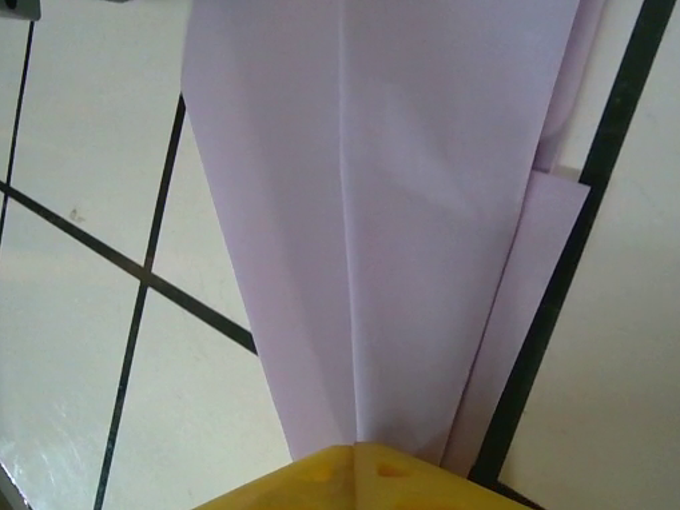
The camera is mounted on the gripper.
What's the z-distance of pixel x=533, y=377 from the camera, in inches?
3.1in
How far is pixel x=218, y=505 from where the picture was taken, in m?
0.069m
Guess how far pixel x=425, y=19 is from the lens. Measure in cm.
9.1cm
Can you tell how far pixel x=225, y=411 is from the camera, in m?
0.119m
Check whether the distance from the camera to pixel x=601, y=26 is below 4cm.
no
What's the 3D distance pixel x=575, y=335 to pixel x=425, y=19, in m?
0.058m
